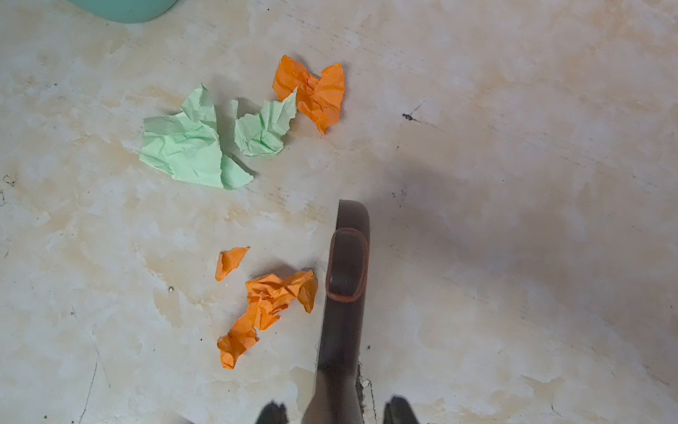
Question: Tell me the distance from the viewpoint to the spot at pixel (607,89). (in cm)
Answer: Around 33.3 centimeters.

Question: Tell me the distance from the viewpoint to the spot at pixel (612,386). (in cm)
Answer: Around 29.2 centimeters.

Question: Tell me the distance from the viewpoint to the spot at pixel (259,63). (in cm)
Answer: Around 33.0 centimeters.

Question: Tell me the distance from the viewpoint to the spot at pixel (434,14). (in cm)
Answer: Around 34.1 centimeters.

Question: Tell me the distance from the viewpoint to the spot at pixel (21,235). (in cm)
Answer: Around 29.9 centimeters.

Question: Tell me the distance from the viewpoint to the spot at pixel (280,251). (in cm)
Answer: Around 30.3 centimeters.

